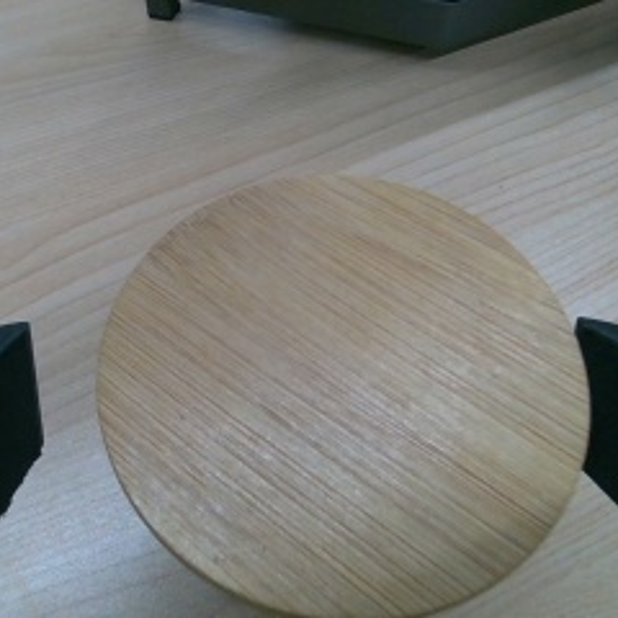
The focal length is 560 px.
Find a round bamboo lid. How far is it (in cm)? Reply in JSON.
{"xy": [341, 379], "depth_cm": 6.8}
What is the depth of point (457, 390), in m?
0.067
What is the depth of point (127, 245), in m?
0.179
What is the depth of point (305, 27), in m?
0.236
